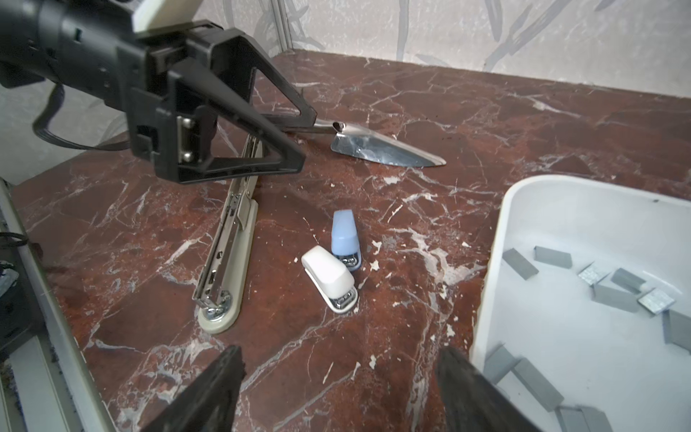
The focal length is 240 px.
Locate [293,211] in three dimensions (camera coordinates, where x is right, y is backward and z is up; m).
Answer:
(-0.055, -0.307, 0.007)

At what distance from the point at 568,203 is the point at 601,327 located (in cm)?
9.2

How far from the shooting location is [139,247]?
29.8 cm

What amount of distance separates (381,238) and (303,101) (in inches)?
5.89

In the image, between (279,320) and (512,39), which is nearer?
(279,320)

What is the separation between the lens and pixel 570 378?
16.8 cm

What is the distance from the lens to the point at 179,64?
0.12 meters

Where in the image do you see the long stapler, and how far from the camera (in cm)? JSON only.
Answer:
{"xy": [235, 261], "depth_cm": 25.7}

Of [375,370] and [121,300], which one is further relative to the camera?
[121,300]

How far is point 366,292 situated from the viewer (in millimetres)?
229

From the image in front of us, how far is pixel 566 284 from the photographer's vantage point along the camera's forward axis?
0.683ft

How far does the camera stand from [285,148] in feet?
0.51

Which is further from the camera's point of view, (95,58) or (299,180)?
(299,180)

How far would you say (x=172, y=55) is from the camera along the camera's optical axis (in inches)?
5.44

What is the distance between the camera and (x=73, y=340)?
231mm

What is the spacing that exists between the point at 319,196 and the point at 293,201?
0.115ft

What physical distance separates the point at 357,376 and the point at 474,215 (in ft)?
0.65

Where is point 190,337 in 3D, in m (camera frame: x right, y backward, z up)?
(-0.133, -0.221, -0.102)
